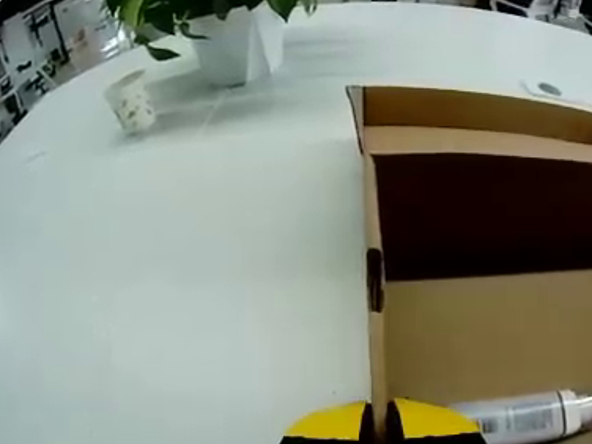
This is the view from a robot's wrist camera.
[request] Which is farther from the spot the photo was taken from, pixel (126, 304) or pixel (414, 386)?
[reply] Pixel (126, 304).
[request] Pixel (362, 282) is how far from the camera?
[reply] About 22.2 centimeters.
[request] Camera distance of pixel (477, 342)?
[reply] About 17.2 centimeters.
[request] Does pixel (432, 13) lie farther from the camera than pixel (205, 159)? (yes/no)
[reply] Yes.
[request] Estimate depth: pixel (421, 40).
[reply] About 53.5 centimeters.
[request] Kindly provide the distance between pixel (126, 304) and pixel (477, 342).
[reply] About 27.2 centimeters.
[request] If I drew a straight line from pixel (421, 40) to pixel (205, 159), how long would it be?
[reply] About 45.9 centimeters.
